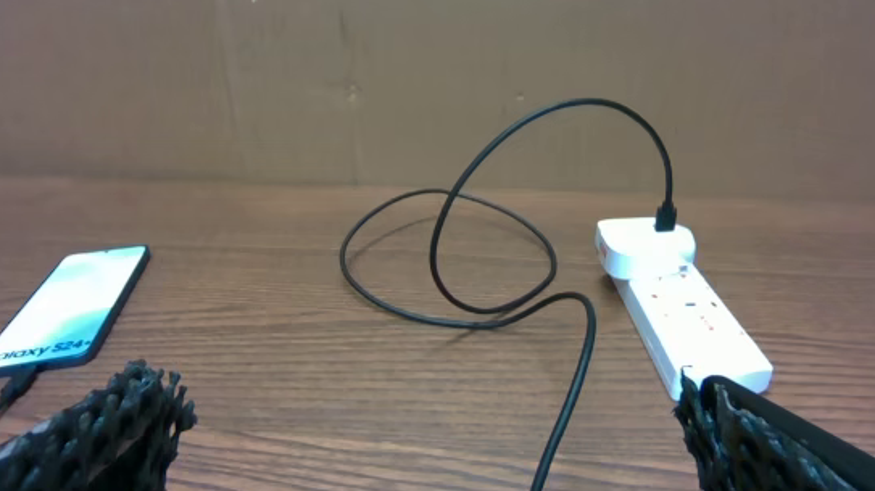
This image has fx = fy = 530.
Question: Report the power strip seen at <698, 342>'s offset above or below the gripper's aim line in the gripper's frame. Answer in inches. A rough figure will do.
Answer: It's 6 inches down.

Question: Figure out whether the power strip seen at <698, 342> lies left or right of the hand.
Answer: Easy: right.

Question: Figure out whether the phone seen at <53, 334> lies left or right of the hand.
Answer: Easy: left.

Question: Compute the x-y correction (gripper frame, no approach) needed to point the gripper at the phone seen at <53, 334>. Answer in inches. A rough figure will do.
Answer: It's 11 inches left and 7 inches down.

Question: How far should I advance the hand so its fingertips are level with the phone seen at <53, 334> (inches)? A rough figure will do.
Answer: The phone seen at <53, 334> is 9 inches ahead.

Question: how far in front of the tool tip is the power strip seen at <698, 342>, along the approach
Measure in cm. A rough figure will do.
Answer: Roughly 20 centimeters.

